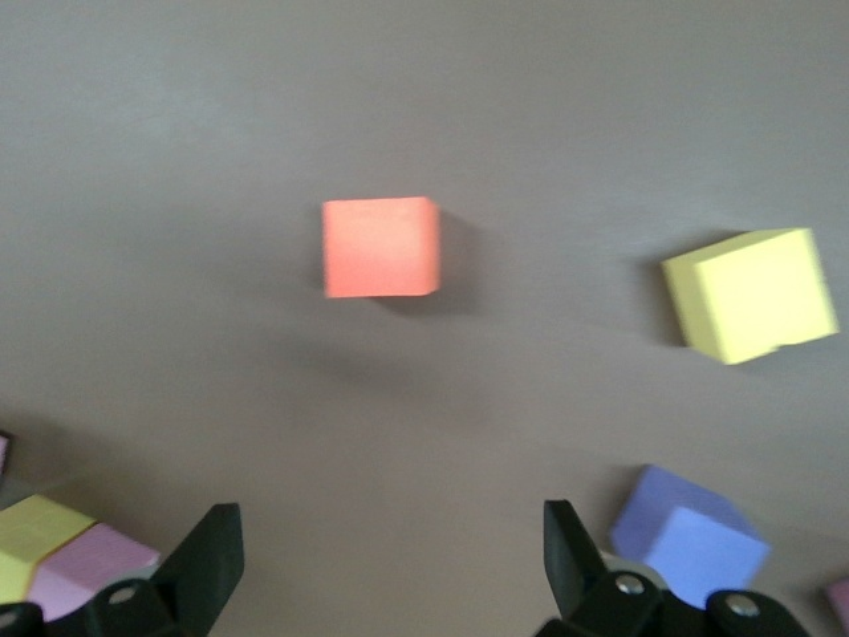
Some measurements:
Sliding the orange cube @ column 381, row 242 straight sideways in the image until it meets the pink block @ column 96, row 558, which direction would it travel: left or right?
Left.
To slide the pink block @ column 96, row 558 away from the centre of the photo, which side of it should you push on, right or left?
Right.
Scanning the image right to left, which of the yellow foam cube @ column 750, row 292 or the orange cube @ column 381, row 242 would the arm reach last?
The orange cube.
